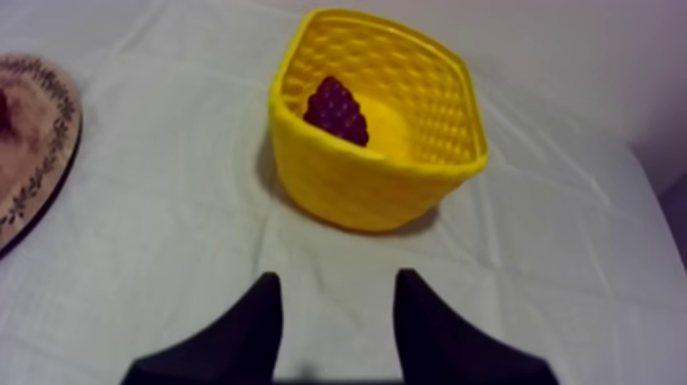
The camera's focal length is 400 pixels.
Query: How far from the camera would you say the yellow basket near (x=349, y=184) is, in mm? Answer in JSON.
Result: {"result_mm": 287}
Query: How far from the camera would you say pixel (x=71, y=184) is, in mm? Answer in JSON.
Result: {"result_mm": 280}
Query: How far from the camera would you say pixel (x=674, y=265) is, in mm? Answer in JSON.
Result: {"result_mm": 510}
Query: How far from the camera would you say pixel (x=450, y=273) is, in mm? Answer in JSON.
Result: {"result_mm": 356}
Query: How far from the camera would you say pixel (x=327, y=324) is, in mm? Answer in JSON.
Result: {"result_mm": 290}
